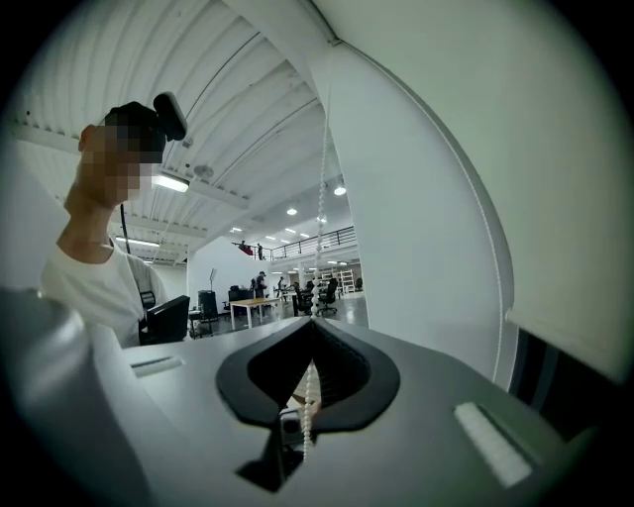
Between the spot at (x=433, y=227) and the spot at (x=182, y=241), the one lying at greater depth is the spot at (x=182, y=241).
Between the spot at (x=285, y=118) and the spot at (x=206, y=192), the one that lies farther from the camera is the spot at (x=206, y=192).
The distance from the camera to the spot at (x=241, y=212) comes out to 229cm.
